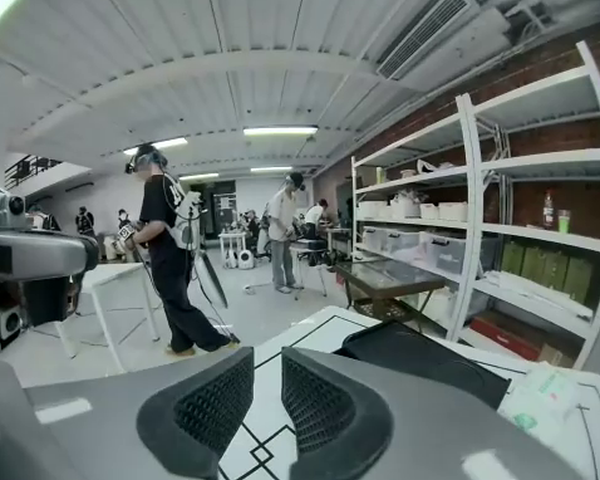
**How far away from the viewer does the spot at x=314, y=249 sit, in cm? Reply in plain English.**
From the lens, the spot at x=314, y=249 is about 233.8 cm away.

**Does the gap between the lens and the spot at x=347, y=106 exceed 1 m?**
yes

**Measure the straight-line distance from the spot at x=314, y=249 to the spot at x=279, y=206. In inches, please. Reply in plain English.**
Between the spot at x=314, y=249 and the spot at x=279, y=206, the distance is 27.9 in.

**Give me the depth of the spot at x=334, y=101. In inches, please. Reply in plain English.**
The range from the camera to the spot at x=334, y=101 is 108.6 in.

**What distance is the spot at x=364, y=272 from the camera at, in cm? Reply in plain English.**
The distance from the camera to the spot at x=364, y=272 is 143.7 cm.

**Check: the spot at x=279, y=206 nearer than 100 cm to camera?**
no

